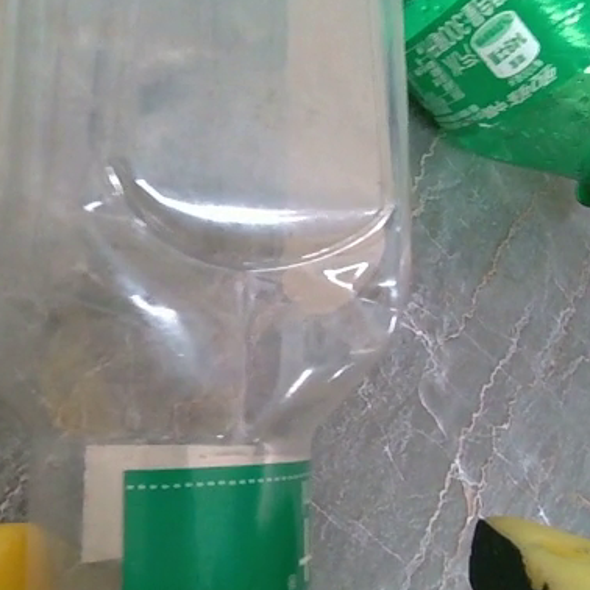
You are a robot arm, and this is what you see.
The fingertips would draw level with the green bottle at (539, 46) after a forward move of 3 in.
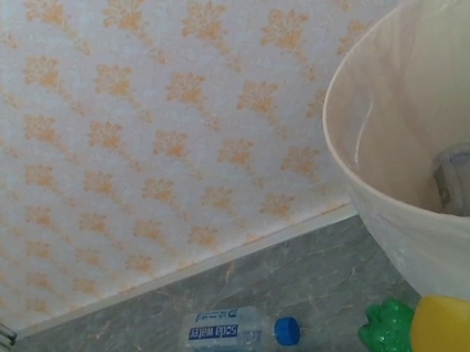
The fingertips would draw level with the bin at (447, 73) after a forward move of 12 in.
